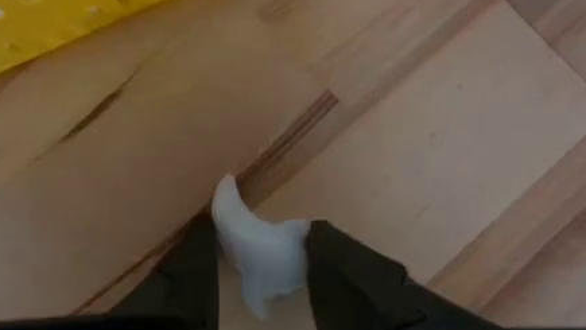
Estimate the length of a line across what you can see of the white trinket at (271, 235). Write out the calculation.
Physical span ≈ 2.2 cm
Edge pixels: (226, 254), (308, 221)
Apparent span = √((308 − 226)² + (254 − 221)²) = 88 px
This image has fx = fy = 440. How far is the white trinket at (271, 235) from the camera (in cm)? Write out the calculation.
Depth = focal length × physical span ÷ apparent span = 440 × 2.2 ÷ 88 = 11.0 cm
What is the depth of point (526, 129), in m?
0.11
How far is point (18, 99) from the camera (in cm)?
11.1
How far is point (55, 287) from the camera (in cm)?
10.9
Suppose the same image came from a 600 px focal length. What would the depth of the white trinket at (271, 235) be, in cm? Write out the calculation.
Depth = focal length × physical span ÷ apparent span = 600 × 2.2 ÷ 88 = 15.0 cm
